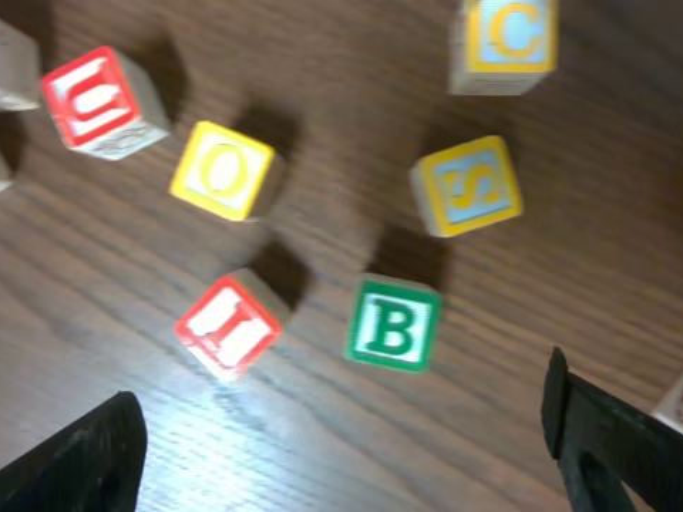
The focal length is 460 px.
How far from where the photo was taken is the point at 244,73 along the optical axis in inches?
7.68

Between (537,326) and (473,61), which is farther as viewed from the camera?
(537,326)

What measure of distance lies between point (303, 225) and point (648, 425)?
0.15 m

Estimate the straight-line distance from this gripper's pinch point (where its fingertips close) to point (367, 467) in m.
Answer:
0.12

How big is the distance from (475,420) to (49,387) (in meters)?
0.19

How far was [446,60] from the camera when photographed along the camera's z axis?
19.1 cm

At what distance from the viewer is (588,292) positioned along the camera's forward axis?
0.640 ft

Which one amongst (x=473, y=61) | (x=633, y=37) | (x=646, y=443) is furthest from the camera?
(x=633, y=37)

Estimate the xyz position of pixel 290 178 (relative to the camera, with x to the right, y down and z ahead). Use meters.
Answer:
(-0.022, -0.033, 0.197)

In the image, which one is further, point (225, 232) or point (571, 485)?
point (225, 232)

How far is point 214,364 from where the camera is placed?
0.566 feet

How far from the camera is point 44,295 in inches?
8.07

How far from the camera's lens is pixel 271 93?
19.5cm

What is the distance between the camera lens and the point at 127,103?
0.17 m

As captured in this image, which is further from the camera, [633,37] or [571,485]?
[633,37]

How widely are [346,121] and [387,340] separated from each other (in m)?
0.09

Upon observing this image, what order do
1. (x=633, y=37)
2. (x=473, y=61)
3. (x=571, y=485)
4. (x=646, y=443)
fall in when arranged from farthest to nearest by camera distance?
(x=633, y=37), (x=473, y=61), (x=571, y=485), (x=646, y=443)

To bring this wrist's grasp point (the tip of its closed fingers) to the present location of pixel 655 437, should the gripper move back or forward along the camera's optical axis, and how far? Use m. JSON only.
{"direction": "back", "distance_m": 0.028}

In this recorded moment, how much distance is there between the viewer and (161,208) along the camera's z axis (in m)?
0.20

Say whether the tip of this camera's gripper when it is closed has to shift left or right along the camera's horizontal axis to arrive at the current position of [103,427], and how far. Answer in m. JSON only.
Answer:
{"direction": "left", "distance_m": 0.039}

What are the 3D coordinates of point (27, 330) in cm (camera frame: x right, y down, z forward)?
(-14.3, 3.4, 20.6)

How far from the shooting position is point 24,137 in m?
0.20

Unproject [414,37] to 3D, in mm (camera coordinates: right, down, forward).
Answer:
(30, -91, 191)

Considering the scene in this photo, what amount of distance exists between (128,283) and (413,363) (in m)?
0.13

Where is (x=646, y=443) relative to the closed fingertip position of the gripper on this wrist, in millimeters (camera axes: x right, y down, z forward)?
(46, -7, -28)

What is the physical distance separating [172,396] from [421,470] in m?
0.12

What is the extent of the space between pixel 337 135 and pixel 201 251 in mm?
77
